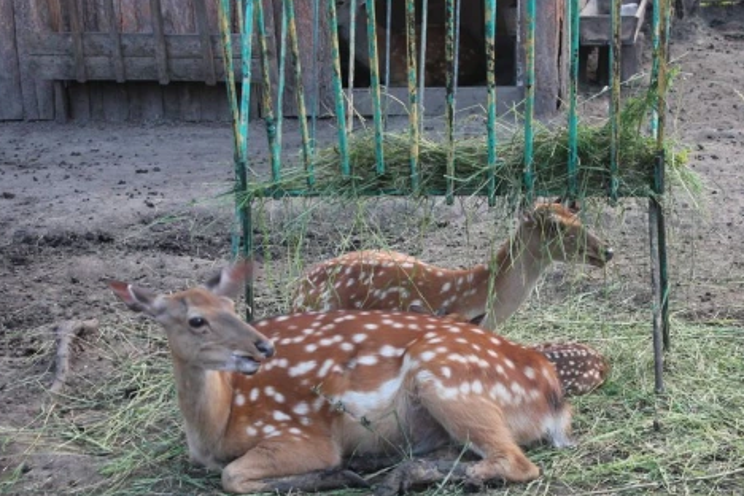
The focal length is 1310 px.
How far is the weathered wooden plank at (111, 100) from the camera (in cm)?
1208.6
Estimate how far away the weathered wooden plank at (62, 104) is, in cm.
1200.8
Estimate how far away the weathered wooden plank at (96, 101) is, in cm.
1210.9
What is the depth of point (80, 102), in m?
12.117
